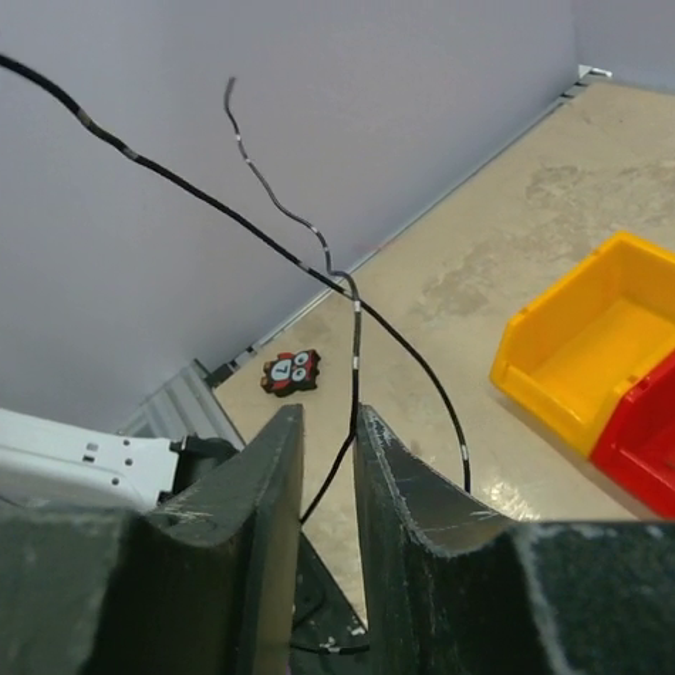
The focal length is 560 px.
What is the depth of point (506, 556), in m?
0.032
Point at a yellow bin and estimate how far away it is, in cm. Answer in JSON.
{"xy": [601, 327], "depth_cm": 54.8}
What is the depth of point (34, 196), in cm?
56.9
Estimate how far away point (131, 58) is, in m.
0.551
